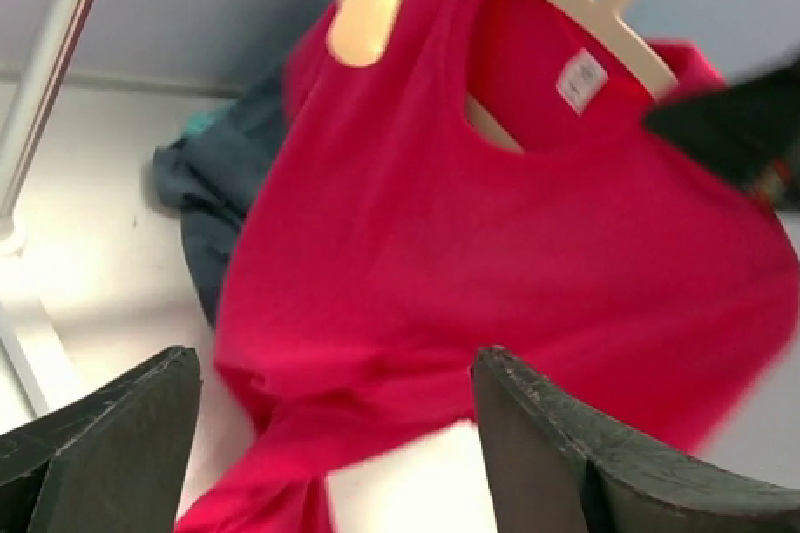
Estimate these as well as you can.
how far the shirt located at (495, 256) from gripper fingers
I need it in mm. about 294 mm
